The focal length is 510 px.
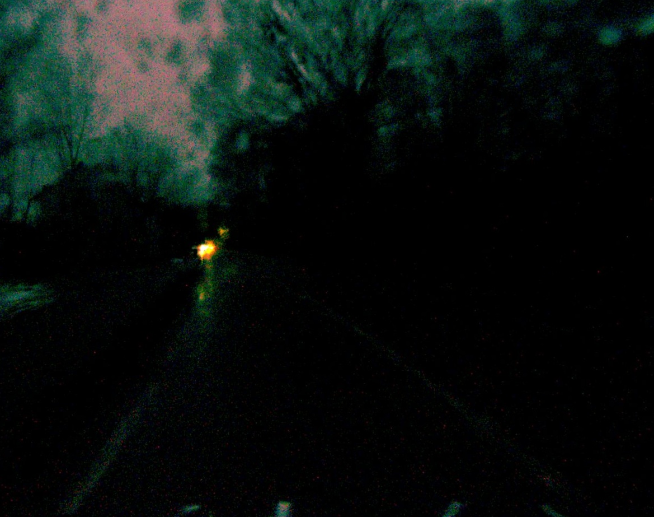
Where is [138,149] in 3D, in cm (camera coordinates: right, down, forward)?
(-1830, -934, 4159)

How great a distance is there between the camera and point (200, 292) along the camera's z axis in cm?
1711

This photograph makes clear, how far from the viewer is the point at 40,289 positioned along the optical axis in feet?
52.0

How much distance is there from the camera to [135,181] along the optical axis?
144 ft

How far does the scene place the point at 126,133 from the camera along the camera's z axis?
139 ft

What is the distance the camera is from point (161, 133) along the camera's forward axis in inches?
1625

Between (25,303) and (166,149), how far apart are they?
2851cm

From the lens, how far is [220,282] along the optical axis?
2074 centimetres

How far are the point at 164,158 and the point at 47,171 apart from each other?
32.6 feet

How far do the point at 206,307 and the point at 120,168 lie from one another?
3512 centimetres

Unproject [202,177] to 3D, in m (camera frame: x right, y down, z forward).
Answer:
(-13.66, -7.44, 45.15)

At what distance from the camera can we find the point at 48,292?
52.2 ft

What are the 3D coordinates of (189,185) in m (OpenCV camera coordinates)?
(-14.63, -6.61, 44.48)

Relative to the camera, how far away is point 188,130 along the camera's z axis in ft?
88.3

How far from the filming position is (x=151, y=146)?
131 ft
